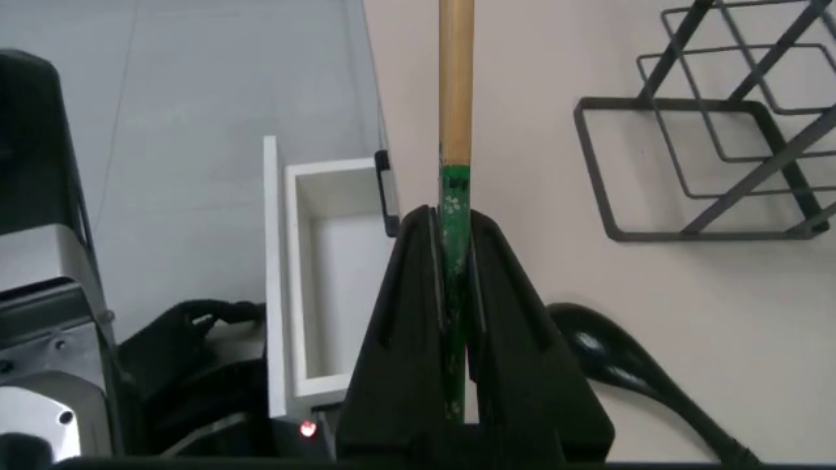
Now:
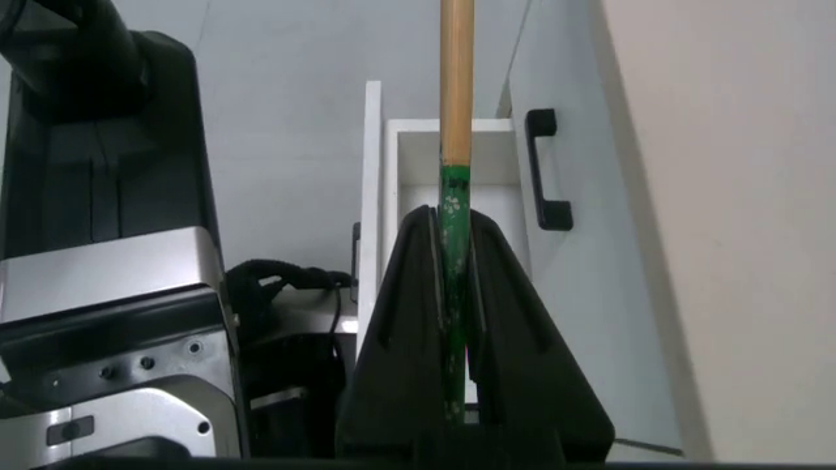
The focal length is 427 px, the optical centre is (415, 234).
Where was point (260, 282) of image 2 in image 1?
[193, 321]
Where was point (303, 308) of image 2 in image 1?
[236, 340]
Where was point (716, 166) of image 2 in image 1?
[431, 187]
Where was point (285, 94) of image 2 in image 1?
[207, 146]
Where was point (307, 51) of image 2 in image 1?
[226, 105]
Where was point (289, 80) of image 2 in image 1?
[210, 132]
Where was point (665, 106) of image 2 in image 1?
[404, 153]
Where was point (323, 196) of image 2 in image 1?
[252, 237]
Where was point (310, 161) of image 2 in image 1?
[237, 205]
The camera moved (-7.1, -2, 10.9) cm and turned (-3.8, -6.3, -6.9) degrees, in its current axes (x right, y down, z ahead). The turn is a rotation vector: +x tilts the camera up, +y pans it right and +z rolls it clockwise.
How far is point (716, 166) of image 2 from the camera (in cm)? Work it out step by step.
Match in image 1: (431, 187)
Lens distortion: small
With the camera's turn undone = (431, 187) rotated by (3.8, 6.3, 6.9) degrees = (486, 163)
Shift in x = 486 - 716 = -230 px
Pixels from centre = 486 - 415 = 71 px
Depth = (focal length * move right - pixels from centre * move ahead) / shift = (427 * (-7.1) - 71 * 10.9) / (-230) = (-3031.7 - 773.9) / (-230) = -3805.6 / (-230) = 16.5 cm
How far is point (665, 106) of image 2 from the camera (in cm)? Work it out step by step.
Match in image 1: (404, 153)
Lens distortion: small
With the camera's turn undone = (404, 153) rotated by (3.8, 6.3, 6.9) degrees = (463, 125)
Shift in x = 463 - 665 = -202 px
Pixels from centre = 463 - 415 = 48 px
Depth = (focal length * move right - pixels from centre * move ahead) / shift = (427 * (-7.1) - 48 * 10.9) / (-202) = (-3031.7 - 523.2) / (-202) = -3554.9 / (-202) = 17.6 cm
